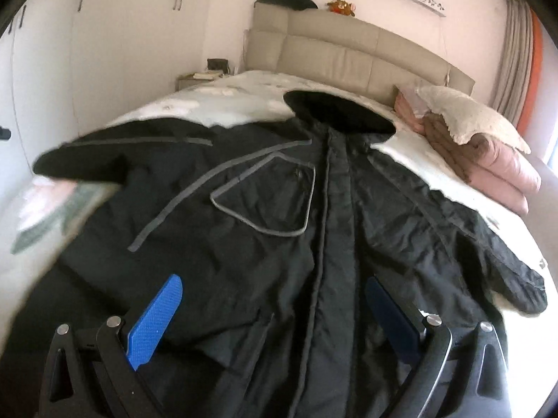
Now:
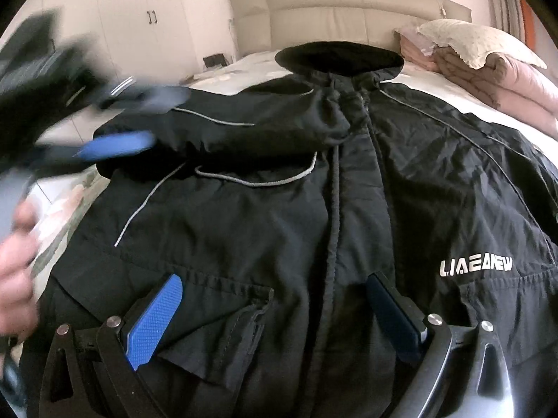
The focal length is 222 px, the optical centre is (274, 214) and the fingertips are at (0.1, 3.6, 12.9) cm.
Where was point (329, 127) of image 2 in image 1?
[322, 188]
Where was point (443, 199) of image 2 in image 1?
[394, 268]
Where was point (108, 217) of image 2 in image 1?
[124, 220]
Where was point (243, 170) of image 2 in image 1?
[251, 212]
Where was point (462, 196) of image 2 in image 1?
[408, 269]
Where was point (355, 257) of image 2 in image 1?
[331, 295]
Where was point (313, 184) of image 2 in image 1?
[304, 239]
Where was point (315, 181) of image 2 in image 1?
[306, 236]
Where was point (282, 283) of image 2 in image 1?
[280, 308]
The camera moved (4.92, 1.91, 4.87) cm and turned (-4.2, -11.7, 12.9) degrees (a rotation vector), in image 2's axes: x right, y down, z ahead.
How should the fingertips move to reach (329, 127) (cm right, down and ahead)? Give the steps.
Match in image 1: (322, 188)
Lens distortion: too large to triangulate
Estimated depth ≈ 17.6 cm
Right of the camera ≈ 4.8 cm
Down from the camera ≈ -7.5 cm
Offset = (right, down, depth) - fingertips = (4.8, -7.5, 17.6) - (0.1, 3.6, 12.9) = (4.7, -11.1, 4.7) cm
Between the fingers? no
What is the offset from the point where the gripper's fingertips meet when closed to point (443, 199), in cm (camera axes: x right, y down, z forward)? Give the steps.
Match in image 1: (394, 268)
Lens distortion: too large to triangulate
Estimated depth ≈ 12.3 cm
Right of the camera ≈ 12.0 cm
Down from the camera ≈ -1.0 cm
Offset = (right, down, depth) - fingertips = (12.0, -1.0, 12.3) - (0.1, 3.6, 12.9) = (11.9, -4.6, -0.6) cm
Between the fingers? no
